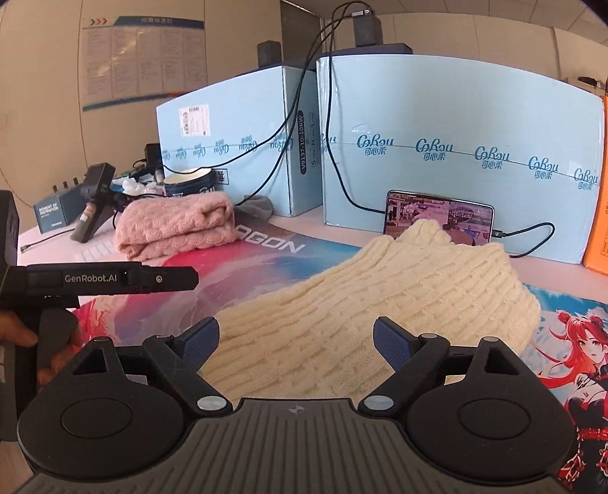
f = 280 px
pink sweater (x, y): [175, 224]
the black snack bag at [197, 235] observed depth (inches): no black snack bag in view
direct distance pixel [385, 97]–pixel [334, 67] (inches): 3.5
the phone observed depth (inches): 14.5
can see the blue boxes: true
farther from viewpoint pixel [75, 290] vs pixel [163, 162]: pixel [163, 162]
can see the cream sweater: true
